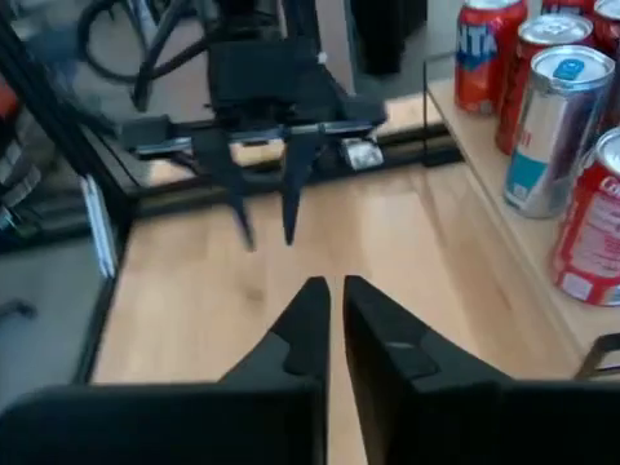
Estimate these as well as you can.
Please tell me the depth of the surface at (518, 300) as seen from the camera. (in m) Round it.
0.49

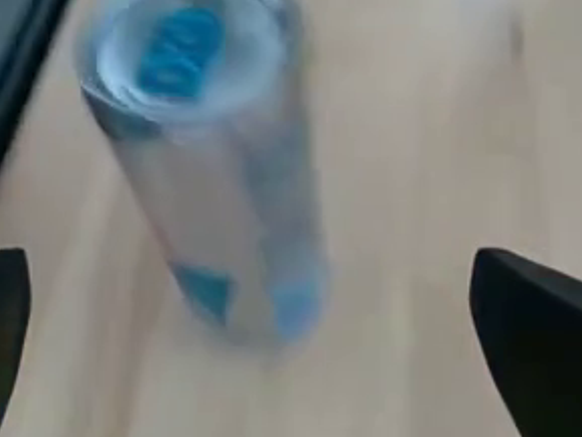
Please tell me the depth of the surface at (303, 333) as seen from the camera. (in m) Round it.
0.25

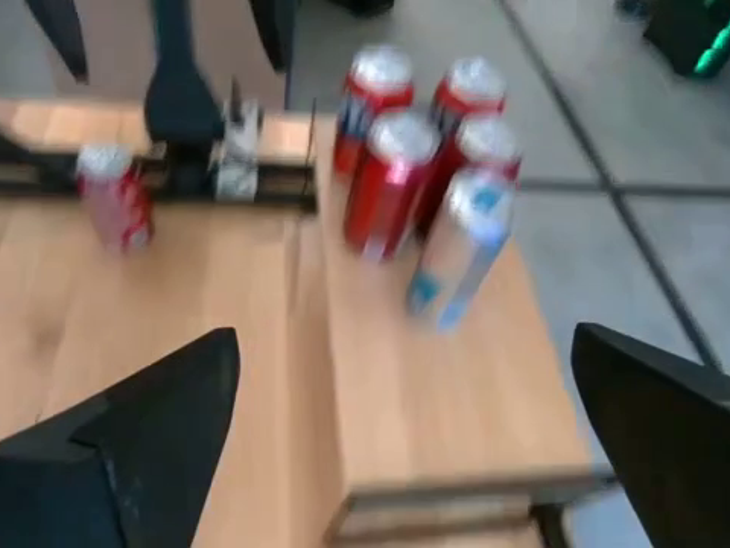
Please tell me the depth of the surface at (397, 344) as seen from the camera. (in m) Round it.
0.41

